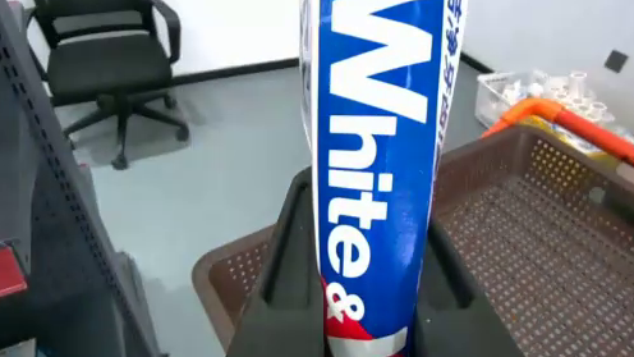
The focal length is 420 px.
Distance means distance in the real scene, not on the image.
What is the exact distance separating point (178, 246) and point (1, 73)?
1187 mm

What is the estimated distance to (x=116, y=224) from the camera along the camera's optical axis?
1684 millimetres

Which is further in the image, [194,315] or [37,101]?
[194,315]

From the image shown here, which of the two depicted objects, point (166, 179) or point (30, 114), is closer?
point (30, 114)

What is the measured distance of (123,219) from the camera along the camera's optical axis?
1714 millimetres

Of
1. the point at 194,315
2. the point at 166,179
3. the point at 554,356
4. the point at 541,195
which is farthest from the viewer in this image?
the point at 166,179

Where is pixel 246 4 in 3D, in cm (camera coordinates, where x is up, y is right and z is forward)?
(92.9, -37.7, 228.4)

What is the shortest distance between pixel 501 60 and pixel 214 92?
5.705 feet

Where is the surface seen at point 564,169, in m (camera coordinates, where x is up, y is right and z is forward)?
(0.012, 0.336, 0.560)

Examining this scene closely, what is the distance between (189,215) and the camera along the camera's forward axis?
5.683ft

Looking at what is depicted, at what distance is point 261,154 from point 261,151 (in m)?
0.015

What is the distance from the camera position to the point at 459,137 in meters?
2.188

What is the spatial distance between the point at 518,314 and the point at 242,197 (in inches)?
56.74

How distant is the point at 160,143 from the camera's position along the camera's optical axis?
6.695ft

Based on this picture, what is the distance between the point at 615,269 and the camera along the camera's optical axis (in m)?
0.513

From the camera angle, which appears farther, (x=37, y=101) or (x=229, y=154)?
(x=229, y=154)

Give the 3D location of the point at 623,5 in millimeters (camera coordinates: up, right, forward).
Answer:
(771, 1370, 1863)

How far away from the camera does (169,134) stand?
2086 mm

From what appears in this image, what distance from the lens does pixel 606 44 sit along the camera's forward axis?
6.456 feet

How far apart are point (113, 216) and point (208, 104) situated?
2.695 feet

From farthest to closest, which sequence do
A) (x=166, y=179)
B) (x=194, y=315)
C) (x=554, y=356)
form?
(x=166, y=179)
(x=194, y=315)
(x=554, y=356)

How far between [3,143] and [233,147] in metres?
1.575

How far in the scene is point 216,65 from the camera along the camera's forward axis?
2.460 meters
